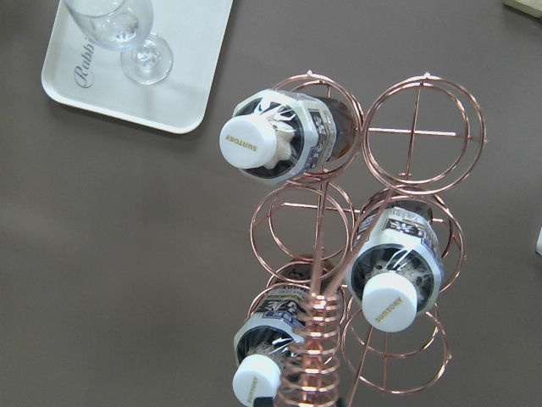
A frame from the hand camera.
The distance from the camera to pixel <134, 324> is 54.7 cm.
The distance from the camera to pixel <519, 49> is 49.9 cm.
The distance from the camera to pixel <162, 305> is 54.5 cm.
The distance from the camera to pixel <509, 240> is 51.7 cm.
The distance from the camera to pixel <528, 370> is 52.9 cm.
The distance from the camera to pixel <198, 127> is 52.3 cm.
